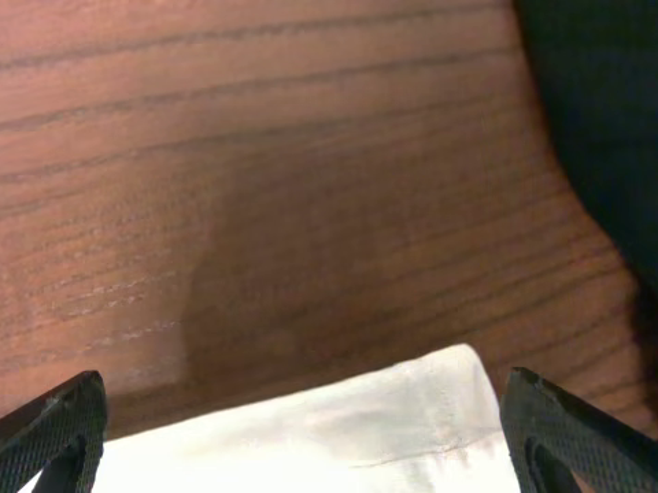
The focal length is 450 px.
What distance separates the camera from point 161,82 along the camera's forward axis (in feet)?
0.451

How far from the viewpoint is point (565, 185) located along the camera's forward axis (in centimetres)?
13.0

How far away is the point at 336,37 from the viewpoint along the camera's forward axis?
0.138 meters

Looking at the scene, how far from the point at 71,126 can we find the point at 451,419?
0.143 meters

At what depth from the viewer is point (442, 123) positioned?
13.4 centimetres

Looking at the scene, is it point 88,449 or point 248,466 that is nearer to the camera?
point 88,449

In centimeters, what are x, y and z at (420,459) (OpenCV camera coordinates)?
(2.4, 5.7, 12.0)

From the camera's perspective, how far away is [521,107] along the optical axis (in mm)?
133

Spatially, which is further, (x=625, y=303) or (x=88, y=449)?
(x=625, y=303)

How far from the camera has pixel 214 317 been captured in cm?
12.7

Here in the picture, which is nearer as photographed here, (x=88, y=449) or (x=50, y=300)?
(x=88, y=449)

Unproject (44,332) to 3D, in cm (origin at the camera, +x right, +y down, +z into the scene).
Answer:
(-8.5, 2.6, 12.7)

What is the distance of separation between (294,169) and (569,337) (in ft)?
0.294

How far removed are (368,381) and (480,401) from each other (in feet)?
0.099

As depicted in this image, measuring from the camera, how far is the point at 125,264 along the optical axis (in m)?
0.130

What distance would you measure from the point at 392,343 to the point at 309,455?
0.125ft

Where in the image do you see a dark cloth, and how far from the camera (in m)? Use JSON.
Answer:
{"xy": [647, 163], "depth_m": 0.119}

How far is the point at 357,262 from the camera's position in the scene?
128mm
